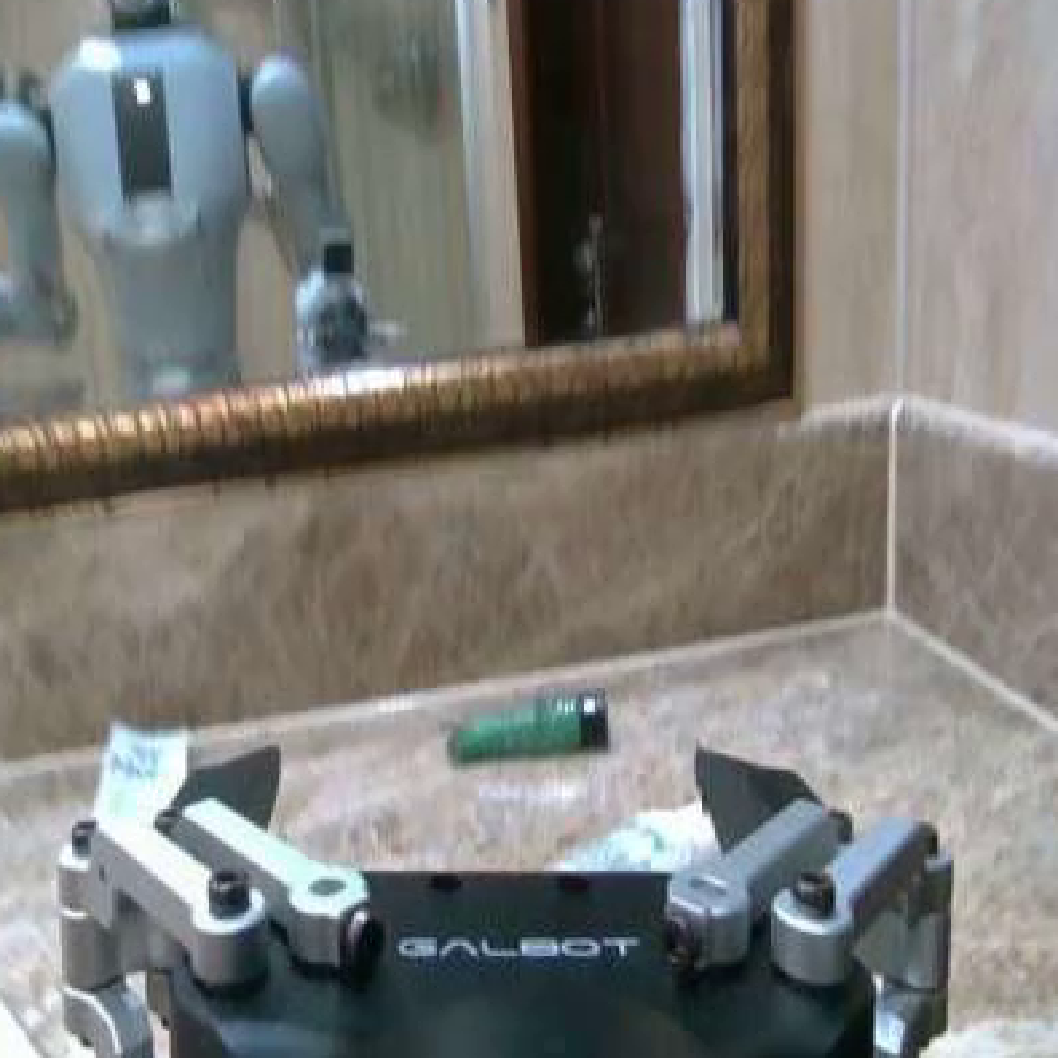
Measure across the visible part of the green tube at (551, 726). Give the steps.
Real size ≈ 9.7 cm
Edges: (452, 737), (607, 721)
Apparent size = √((607 - 452)² + (737 - 721)²) = 156 px
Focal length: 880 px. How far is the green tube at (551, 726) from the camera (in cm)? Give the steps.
Depth = focal length × real size / apparent size = 880 × 9.7 / 156 = 54.7 cm
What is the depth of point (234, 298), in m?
1.430
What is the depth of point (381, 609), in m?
0.619
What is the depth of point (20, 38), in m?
2.641
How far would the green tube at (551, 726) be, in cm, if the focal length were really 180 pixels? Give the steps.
Depth = focal length × real size / apparent size = 180 × 9.7 / 156 = 11.2 cm
